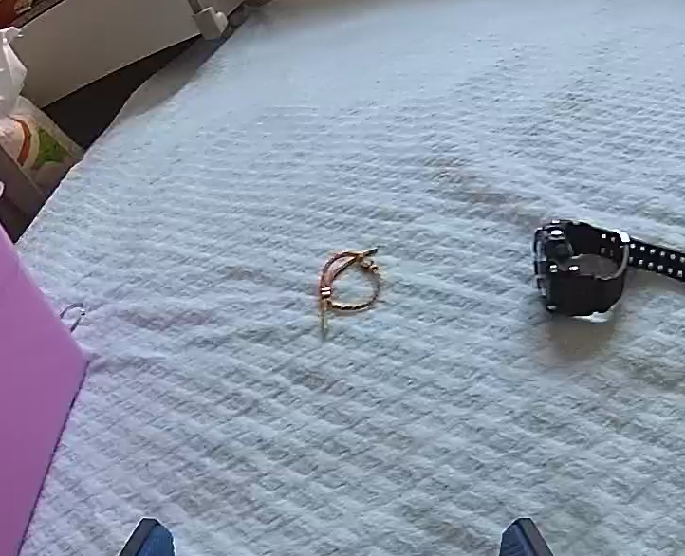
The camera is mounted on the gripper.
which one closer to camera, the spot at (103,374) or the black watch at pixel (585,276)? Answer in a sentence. Weighing the spot at (103,374) against the black watch at pixel (585,276) for camera distance, the nearer is the black watch at pixel (585,276).
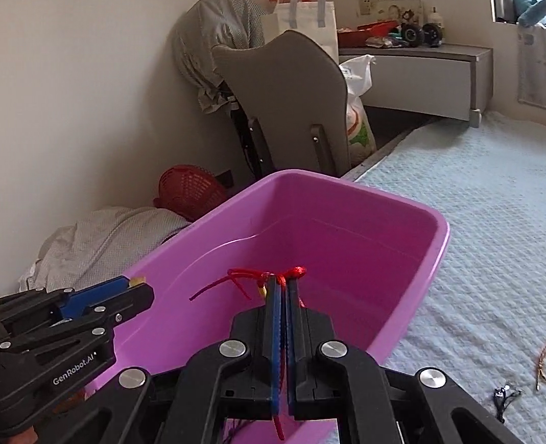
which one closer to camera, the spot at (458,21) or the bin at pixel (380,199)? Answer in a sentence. Weighing the spot at (458,21) against the bin at pixel (380,199) for camera distance, the nearer is the bin at pixel (380,199).
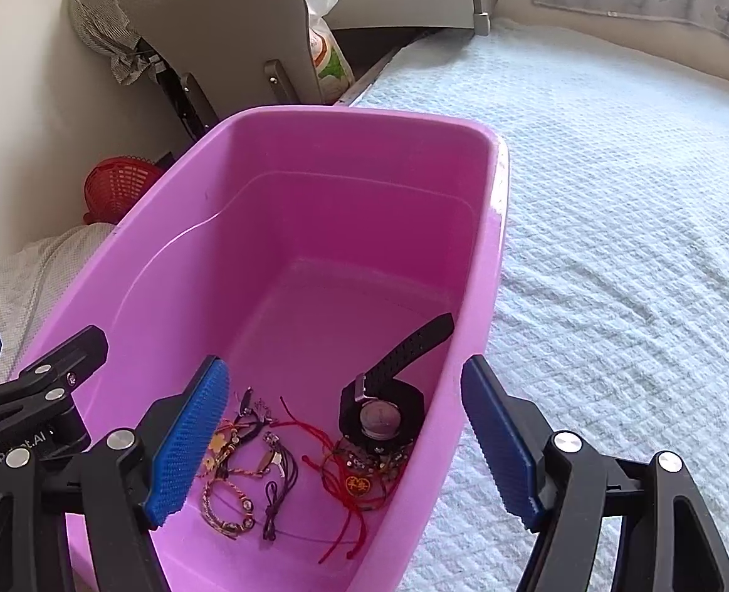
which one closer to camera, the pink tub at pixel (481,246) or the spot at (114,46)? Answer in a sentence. Weighing the pink tub at pixel (481,246) against the spot at (114,46) for camera distance, the nearer is the pink tub at pixel (481,246).
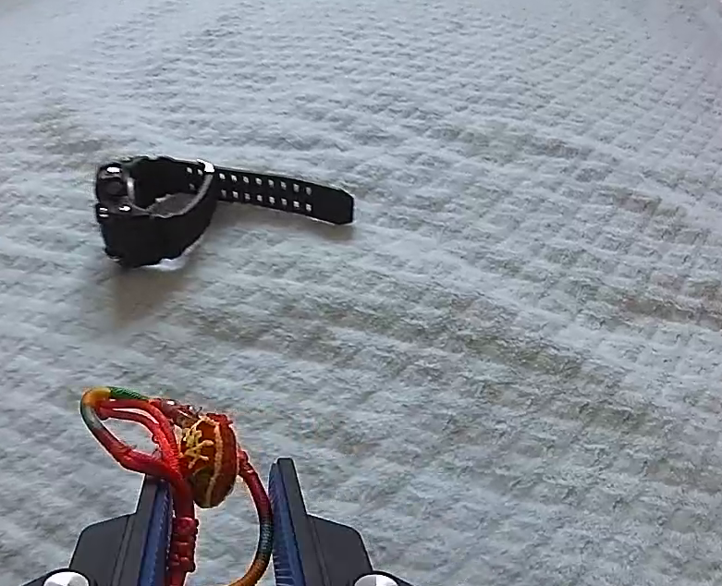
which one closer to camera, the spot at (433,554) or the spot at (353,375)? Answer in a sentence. Weighing the spot at (433,554) against the spot at (353,375) for camera distance, the nearer is the spot at (433,554).
